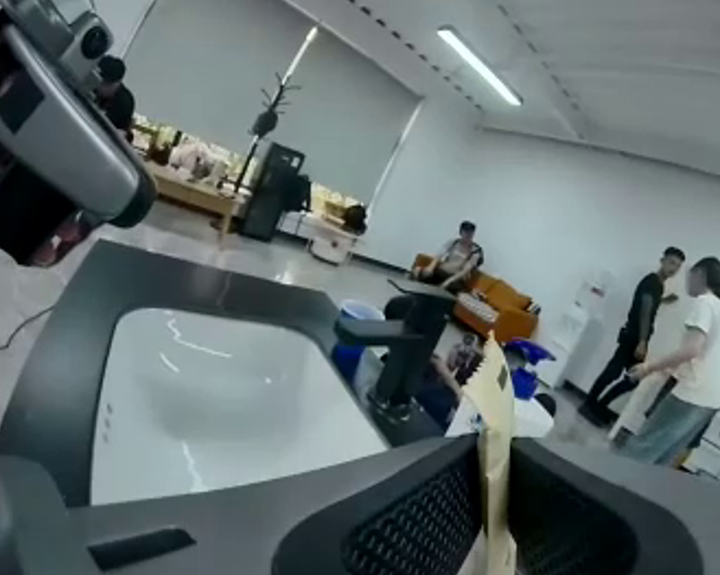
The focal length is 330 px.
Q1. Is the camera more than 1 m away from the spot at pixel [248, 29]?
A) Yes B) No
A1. A)

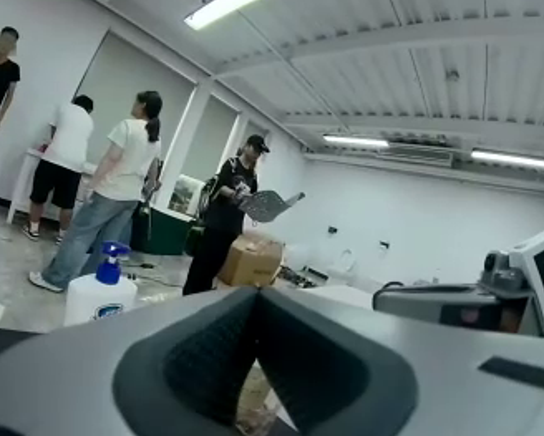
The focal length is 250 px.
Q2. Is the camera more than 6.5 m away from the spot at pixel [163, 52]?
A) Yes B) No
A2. B)

